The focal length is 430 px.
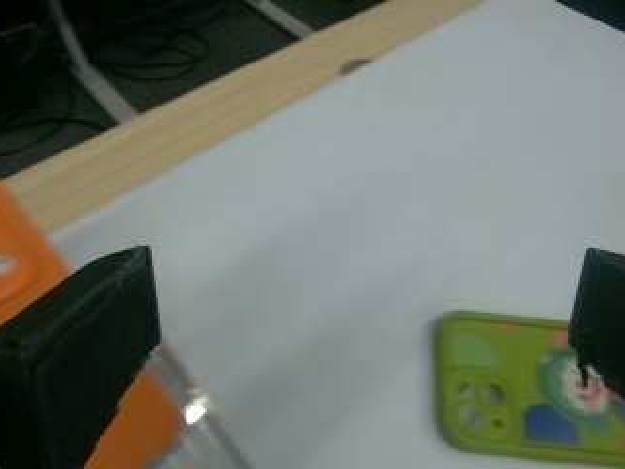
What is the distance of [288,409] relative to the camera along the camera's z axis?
0.229 metres

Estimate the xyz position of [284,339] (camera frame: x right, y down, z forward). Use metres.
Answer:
(-0.016, 0.062, 0.251)

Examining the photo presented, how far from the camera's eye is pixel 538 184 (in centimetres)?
32.0

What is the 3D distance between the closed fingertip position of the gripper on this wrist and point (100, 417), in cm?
6.9

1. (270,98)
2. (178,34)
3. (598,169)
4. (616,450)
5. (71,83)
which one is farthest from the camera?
(178,34)

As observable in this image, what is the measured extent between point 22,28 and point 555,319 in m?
2.042

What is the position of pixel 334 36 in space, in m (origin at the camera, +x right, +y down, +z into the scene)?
(0.025, -0.220, 0.470)

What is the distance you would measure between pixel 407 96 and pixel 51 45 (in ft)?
5.486

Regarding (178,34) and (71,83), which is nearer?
(71,83)

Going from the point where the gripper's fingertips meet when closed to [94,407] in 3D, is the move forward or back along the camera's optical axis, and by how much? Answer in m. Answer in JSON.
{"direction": "back", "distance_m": 0.047}

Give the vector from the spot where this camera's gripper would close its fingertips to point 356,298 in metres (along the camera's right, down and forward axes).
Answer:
(0.015, 0.032, 0.153)

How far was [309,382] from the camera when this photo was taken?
23.7cm

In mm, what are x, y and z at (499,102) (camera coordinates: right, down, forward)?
(167, -118, 373)

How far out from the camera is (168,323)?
257mm

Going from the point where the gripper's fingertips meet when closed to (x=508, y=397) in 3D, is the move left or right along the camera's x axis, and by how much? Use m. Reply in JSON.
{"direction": "right", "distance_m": 0.091}

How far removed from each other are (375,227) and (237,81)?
0.745 ft

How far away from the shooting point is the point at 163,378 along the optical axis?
0.238m

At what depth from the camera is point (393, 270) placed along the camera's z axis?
0.909ft

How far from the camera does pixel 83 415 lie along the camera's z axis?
0.209 ft

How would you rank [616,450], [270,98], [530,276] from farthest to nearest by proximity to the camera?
1. [270,98]
2. [530,276]
3. [616,450]

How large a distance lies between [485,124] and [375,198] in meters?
0.130

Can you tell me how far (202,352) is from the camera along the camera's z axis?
0.247 meters

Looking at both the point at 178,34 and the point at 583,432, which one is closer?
the point at 583,432

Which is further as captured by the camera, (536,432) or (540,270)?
(540,270)

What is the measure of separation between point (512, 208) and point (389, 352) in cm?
14.8

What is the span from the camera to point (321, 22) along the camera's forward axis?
1715mm

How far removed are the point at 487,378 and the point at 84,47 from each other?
5.946ft
